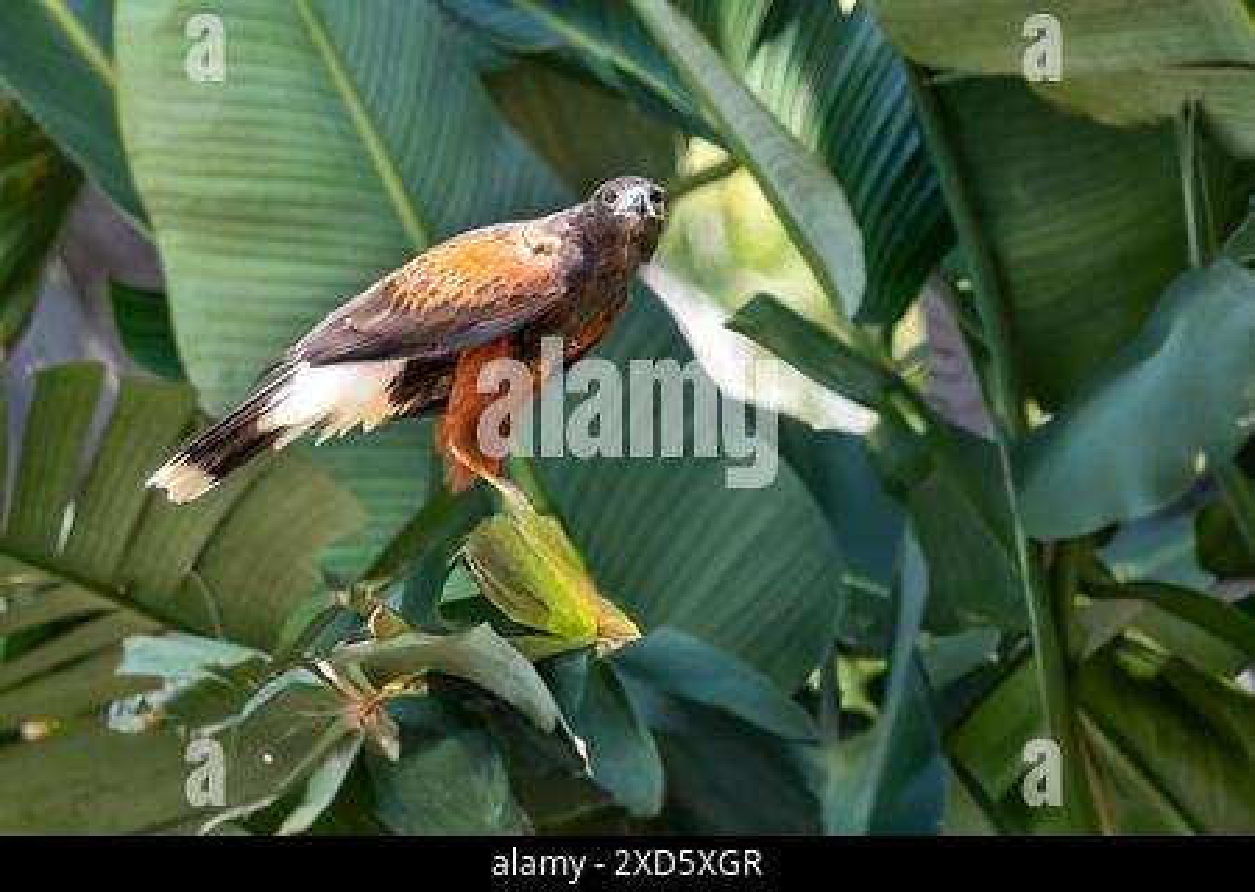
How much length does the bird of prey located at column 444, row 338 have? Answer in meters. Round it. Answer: 0.4 m
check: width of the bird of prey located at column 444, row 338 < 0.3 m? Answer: Yep
